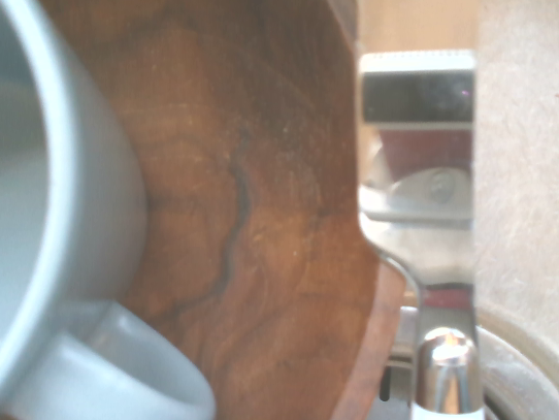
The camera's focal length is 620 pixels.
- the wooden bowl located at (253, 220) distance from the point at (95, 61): 5.8 cm.
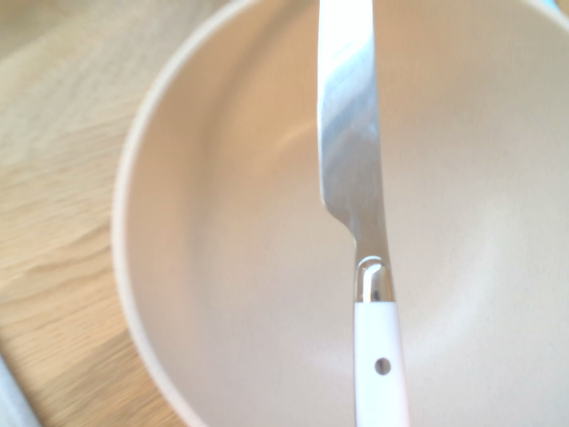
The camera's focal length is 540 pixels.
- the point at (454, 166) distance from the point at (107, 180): 18.1 cm.
